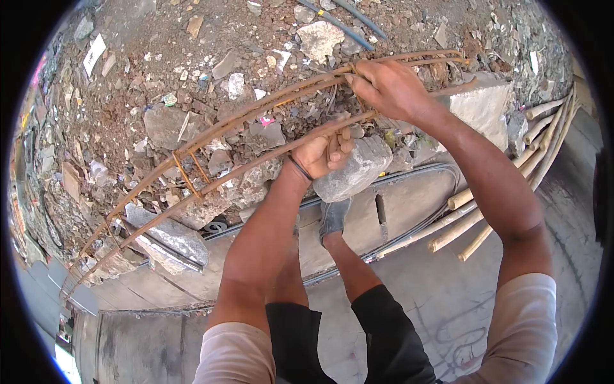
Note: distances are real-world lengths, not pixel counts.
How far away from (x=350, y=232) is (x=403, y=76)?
715 mm

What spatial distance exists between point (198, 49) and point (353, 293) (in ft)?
2.200

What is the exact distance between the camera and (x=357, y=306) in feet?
1.621

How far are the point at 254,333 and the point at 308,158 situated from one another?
0.915 ft

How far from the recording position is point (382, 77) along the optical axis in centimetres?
20.5

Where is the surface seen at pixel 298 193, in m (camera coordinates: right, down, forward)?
(-0.021, -0.008, 0.342)

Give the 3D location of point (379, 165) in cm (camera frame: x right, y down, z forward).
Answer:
(15.8, -7.3, 42.6)

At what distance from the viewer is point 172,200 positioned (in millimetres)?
423

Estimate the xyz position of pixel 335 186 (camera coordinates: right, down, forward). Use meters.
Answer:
(0.058, -0.026, 0.449)

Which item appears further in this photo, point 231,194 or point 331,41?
point 231,194

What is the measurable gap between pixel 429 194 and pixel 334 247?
526 mm

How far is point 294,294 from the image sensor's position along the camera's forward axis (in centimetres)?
46.6

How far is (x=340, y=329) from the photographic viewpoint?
2.964 feet

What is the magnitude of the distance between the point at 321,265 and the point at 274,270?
70.4cm

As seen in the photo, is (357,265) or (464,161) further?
(357,265)

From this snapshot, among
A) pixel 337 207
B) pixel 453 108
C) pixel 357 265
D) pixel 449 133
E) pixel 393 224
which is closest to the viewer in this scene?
pixel 449 133

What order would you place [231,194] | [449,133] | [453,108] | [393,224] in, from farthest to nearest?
[393,224], [231,194], [453,108], [449,133]

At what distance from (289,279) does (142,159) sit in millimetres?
463

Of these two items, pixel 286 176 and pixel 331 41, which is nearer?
pixel 331 41

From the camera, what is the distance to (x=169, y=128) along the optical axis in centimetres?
28.0

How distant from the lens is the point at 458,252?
86.4 centimetres

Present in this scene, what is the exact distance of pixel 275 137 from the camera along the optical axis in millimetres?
364

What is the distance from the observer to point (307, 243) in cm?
80.3
